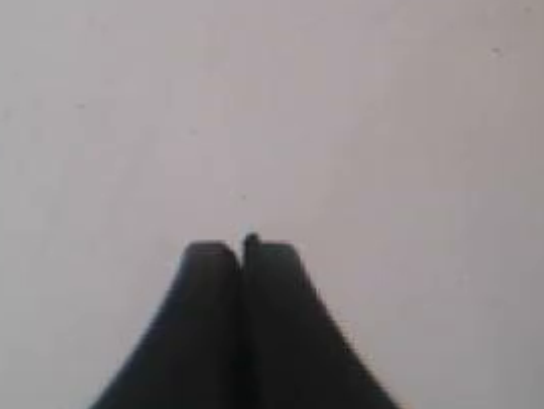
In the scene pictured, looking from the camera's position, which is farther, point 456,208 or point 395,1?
point 395,1

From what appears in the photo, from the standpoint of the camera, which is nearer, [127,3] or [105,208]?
[105,208]

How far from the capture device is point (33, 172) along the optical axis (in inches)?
12.31

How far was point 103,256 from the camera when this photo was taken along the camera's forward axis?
0.287 meters

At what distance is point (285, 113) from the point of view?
307 mm

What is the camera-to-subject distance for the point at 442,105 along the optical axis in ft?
0.971

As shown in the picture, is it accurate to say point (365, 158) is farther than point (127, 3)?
No

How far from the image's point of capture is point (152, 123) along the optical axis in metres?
0.315

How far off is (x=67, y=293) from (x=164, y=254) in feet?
0.094

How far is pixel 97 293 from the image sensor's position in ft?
0.918

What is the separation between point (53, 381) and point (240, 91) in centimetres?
10.6

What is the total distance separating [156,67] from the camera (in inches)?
13.04

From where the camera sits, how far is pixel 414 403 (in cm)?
24.4

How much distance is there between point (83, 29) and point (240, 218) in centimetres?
11.1

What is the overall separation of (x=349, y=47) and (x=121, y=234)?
0.095 meters

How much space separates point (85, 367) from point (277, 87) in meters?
0.105

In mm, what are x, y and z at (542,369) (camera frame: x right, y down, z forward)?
(63, 37, 243)

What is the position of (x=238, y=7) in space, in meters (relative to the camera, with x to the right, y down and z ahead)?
(-0.011, -0.069, 0.341)

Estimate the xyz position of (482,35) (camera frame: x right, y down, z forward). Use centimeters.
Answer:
(6.6, -5.3, 31.0)

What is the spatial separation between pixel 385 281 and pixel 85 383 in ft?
0.269

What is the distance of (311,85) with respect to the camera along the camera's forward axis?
0.312 meters
